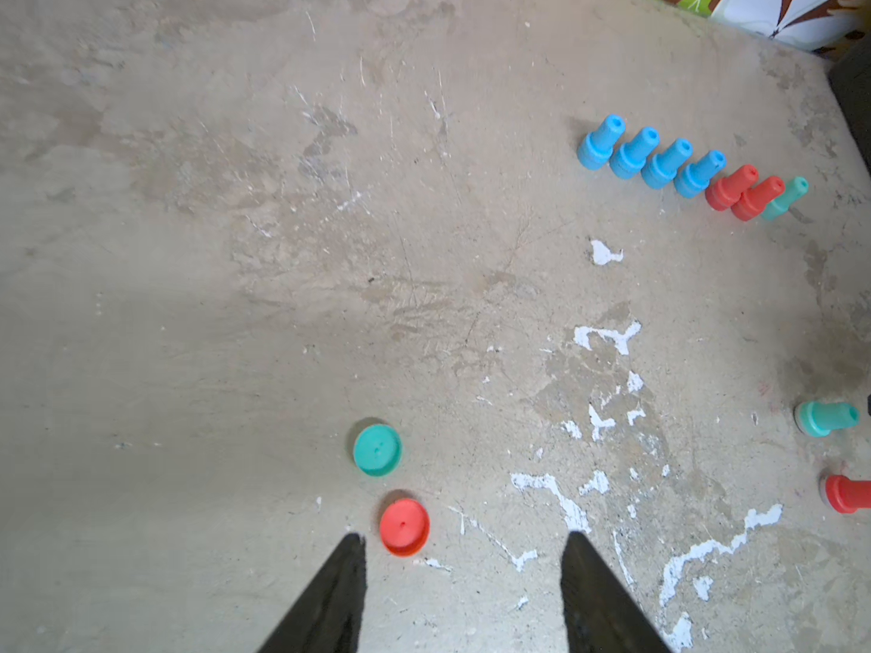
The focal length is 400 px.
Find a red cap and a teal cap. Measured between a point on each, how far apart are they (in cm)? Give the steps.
Red cap: at (405, 526), depth: about 21.6 cm
Teal cap: at (376, 450), depth: about 22.3 cm
Gap across the image: about 4.0 cm
Depth gap = 22.3 - 21.6 = 0.7 cm
Straight-line distance = sqrt(gap across the image^2 + depth gap^2) = sqrt(4.0^2 + 0.7^2) = 4.1 cm
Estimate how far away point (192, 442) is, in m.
0.200
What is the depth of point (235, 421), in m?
0.208
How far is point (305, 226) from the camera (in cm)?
25.2
